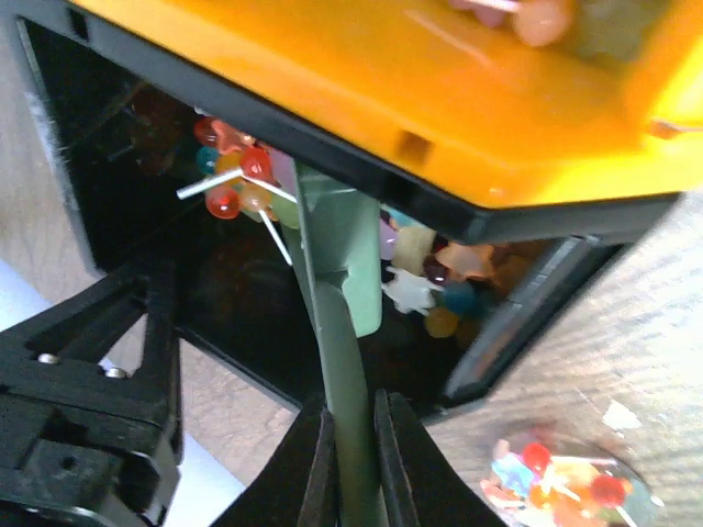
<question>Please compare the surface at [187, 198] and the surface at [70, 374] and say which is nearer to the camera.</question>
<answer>The surface at [70, 374].</answer>
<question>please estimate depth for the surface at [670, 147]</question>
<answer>Around 0.086 m.</answer>
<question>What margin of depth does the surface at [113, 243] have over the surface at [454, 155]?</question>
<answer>Around 0.101 m.</answer>
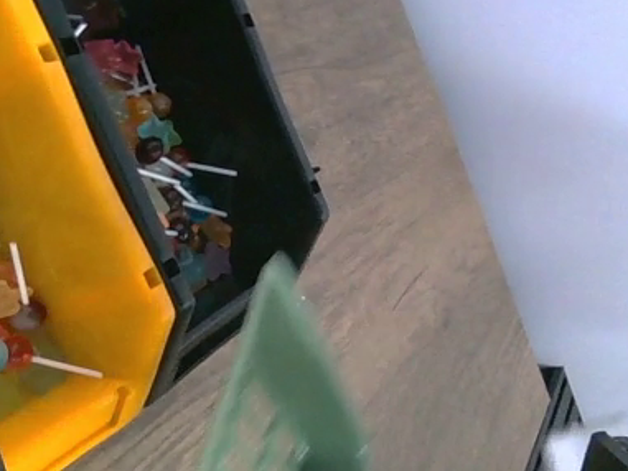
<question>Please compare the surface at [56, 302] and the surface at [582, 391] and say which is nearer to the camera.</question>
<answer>The surface at [56, 302].</answer>
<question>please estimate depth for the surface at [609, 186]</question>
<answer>Around 0.684 m.</answer>
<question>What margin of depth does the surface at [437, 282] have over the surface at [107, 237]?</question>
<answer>Around 0.358 m.</answer>
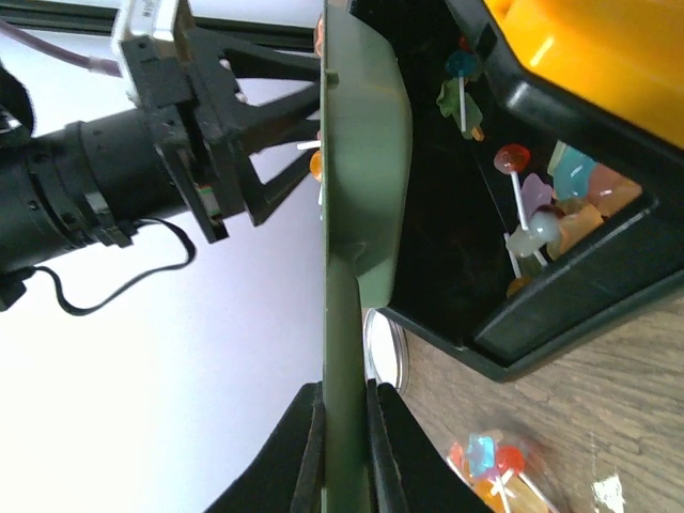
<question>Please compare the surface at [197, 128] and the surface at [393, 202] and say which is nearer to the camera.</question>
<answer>The surface at [393, 202].</answer>
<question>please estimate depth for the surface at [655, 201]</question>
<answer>Around 0.091 m.</answer>
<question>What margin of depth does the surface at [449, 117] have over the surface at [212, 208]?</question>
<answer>Around 0.033 m.</answer>
